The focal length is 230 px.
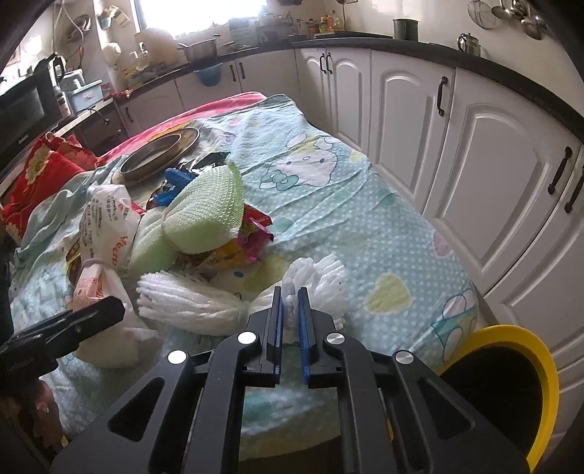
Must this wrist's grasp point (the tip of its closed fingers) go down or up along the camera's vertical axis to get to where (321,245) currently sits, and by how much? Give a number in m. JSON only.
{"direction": "up", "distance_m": 0.031}

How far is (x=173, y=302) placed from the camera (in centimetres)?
12.2

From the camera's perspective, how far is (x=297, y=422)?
97mm

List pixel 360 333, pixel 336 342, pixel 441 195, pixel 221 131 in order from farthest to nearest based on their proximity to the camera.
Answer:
pixel 441 195 > pixel 221 131 > pixel 360 333 > pixel 336 342

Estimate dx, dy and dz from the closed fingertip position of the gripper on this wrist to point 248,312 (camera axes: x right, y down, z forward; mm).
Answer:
(-27, 9, 4)

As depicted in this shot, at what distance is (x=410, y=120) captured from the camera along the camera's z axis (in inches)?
24.06

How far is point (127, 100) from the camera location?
967mm

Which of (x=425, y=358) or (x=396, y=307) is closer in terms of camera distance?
(x=425, y=358)

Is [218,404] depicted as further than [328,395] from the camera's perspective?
No

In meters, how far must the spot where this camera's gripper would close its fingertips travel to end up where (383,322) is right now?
0.06

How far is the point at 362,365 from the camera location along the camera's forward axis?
62 mm

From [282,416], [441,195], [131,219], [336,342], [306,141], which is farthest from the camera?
[441,195]

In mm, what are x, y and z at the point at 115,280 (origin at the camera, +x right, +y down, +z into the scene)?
(-129, 31, 126)

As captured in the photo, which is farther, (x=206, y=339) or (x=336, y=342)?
(x=206, y=339)

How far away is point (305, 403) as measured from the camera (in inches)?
4.08

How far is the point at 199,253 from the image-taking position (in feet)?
0.53

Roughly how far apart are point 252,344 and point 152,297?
9.1 centimetres

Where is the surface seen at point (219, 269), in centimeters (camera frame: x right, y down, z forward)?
(-5.3, 2.2, 16.2)

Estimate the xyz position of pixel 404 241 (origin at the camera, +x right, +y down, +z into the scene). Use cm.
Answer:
(9.7, 0.1, 17.3)

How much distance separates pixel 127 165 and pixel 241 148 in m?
0.25

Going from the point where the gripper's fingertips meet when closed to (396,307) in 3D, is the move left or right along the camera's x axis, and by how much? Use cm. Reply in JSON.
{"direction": "right", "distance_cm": 7.4}

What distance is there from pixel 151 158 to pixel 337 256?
0.40 meters

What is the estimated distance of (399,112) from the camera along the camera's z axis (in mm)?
647

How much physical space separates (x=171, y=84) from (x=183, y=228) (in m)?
1.50

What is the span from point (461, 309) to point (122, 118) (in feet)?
5.75

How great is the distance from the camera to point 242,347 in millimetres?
71

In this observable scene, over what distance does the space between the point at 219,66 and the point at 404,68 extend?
108.7 centimetres
